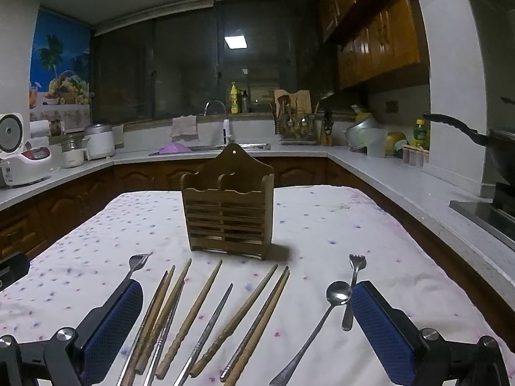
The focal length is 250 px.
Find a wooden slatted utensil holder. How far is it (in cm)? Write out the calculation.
Pixel: (229, 212)
Edges: (225, 251), (228, 145)
Size in the image = √((228 − 225)² + (251 − 145)²) = 106 px
Real size ≈ 18.8 cm
Distance from the camera = focal length × real size / size in the image = 250 × 18.8 / 106 = 44.3 cm
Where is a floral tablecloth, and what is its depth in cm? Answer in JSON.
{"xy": [321, 222], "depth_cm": 54.2}
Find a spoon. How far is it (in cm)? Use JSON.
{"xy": [315, 329], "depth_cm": 25.5}
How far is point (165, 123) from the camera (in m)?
1.986
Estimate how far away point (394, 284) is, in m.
0.309
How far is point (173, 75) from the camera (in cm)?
201.1
